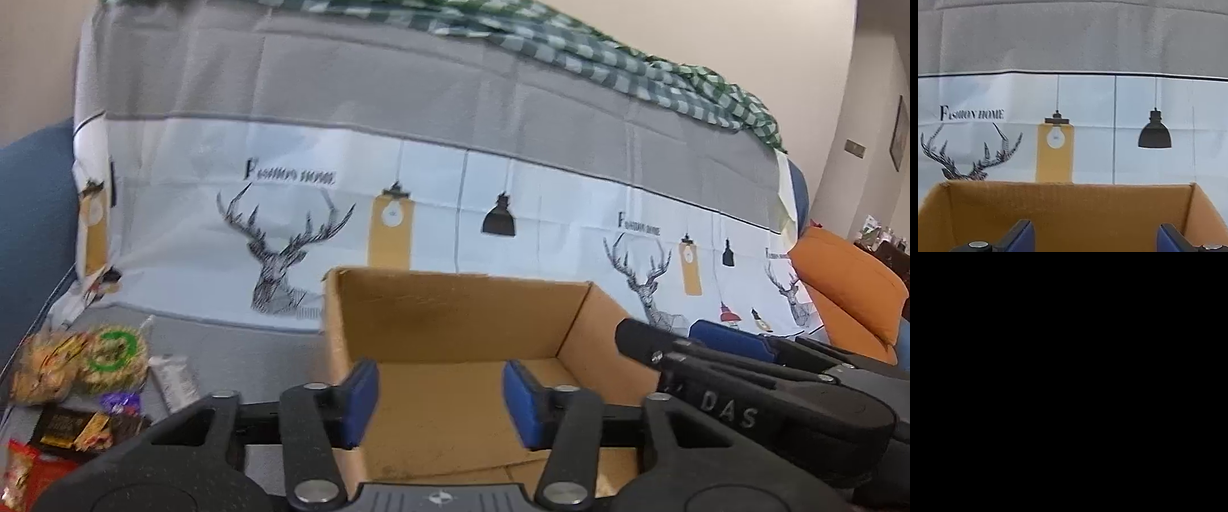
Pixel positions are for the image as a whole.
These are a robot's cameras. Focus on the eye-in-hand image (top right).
Which is closer to where the photo was taken from, the deer-and-lamp printed cloth at pixel (x=1147, y=122) or the point at (x=1070, y=243)? the point at (x=1070, y=243)
distance camera the point at (x=1175, y=91) 59.2 centimeters
Measure how far the point at (x=988, y=169) and the point at (x=1070, y=243) are from each other. 25.8 centimeters
From where this photo was taken, how far away is the point at (x=986, y=166)? 59.1 centimeters
